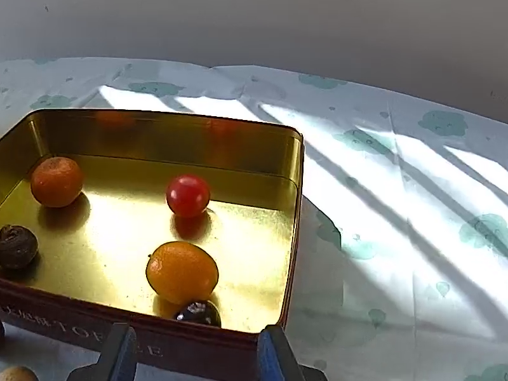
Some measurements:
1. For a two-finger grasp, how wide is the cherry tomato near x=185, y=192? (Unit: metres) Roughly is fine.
0.03
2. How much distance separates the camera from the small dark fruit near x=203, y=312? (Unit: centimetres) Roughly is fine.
20
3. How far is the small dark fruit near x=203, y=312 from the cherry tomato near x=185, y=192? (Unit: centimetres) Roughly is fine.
10
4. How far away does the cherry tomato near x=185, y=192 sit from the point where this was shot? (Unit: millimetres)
266
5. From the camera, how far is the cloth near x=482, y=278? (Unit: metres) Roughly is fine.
0.23
